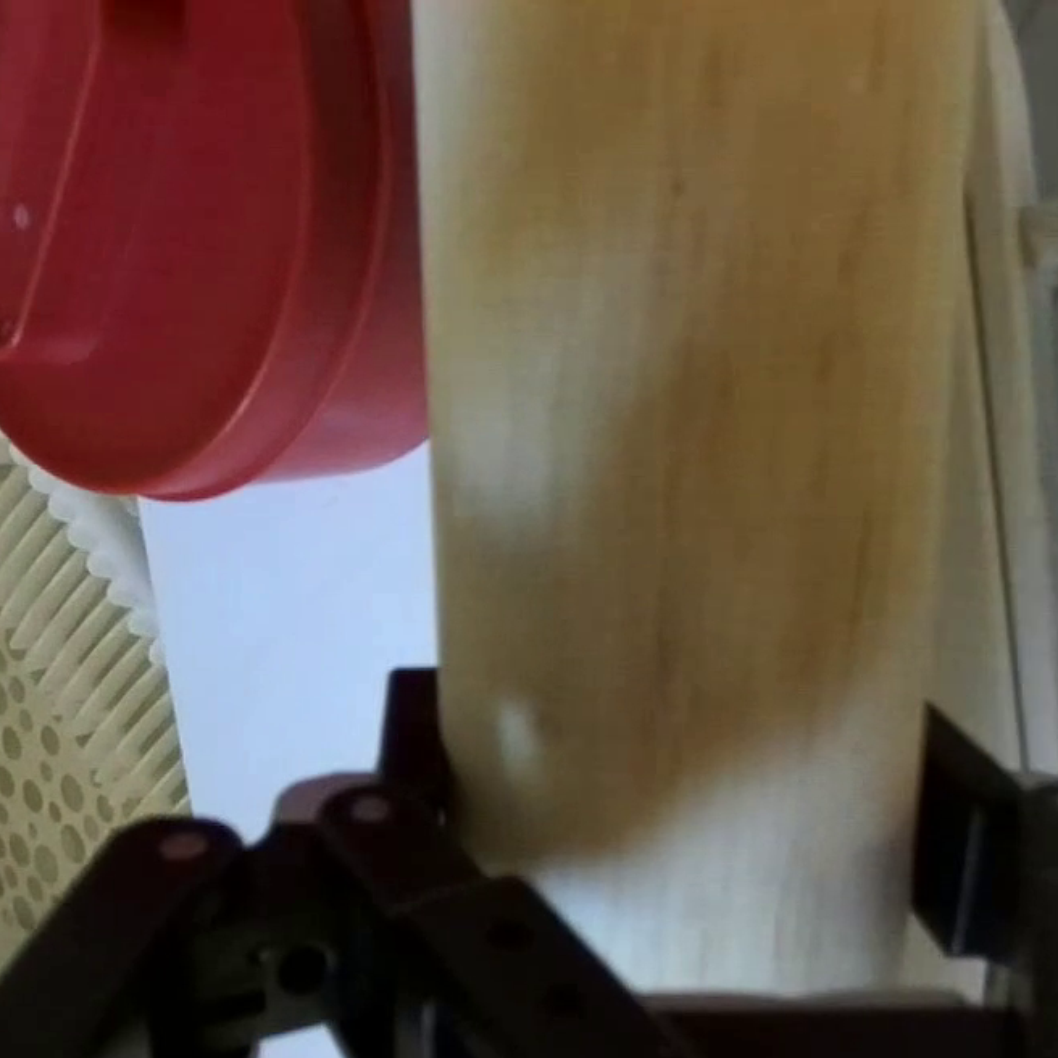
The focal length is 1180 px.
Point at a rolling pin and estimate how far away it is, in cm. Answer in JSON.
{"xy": [692, 155], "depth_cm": 10.3}
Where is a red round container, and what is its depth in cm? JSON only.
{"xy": [162, 139], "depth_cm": 20.1}
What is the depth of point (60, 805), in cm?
70.9
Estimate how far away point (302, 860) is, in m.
0.122
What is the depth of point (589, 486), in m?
0.115
